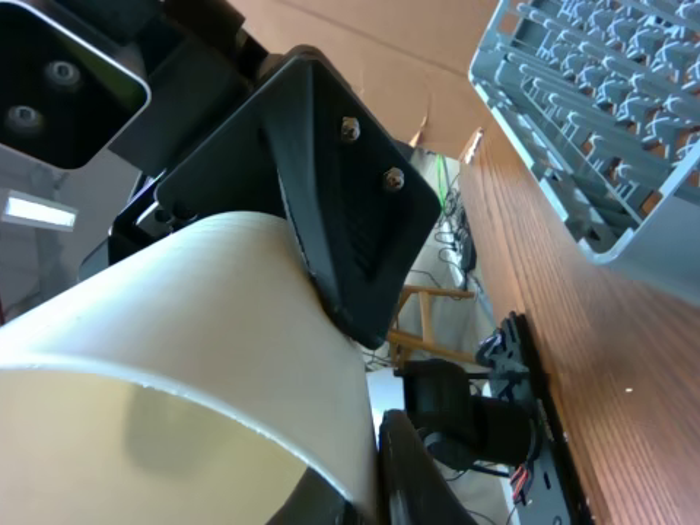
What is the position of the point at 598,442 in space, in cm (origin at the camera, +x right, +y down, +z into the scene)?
(22.2, 16.1, 41.0)

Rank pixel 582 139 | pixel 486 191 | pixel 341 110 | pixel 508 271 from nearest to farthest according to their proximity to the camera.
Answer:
pixel 341 110
pixel 582 139
pixel 508 271
pixel 486 191

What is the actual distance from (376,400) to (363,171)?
0.331 m

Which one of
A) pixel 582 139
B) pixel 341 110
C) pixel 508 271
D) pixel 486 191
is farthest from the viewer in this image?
pixel 486 191

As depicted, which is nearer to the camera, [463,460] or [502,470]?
[463,460]

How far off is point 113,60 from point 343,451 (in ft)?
0.387

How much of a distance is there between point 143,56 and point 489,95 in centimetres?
55.8

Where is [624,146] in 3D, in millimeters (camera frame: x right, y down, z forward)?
(256, -108, 426)

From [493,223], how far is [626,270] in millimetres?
391

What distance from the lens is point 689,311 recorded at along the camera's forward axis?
14.14 inches

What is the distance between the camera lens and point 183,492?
0.106 meters

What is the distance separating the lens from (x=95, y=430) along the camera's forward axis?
9.8cm

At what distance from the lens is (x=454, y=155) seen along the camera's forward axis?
0.886 meters

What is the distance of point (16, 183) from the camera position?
3.697 m

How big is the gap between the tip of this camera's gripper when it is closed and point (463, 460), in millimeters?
388

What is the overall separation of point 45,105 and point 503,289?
584 mm

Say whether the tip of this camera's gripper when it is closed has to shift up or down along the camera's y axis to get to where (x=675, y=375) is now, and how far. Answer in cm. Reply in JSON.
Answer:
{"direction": "down", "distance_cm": 5.4}

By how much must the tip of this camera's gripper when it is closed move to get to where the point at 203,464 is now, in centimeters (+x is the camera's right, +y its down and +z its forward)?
(-3.8, 1.3, 1.7)

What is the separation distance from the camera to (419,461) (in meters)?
0.070

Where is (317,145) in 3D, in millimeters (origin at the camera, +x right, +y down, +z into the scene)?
(-8, -27, 111)

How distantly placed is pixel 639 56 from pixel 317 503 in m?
0.566

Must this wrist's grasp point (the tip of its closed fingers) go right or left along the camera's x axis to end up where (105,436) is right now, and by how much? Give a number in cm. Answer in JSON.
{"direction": "left", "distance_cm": 5.5}

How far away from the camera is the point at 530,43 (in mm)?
672

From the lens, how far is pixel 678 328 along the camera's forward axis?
0.363 m

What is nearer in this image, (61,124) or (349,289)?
(349,289)

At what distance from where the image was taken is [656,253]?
309 mm

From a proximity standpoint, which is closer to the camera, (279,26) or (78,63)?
(78,63)
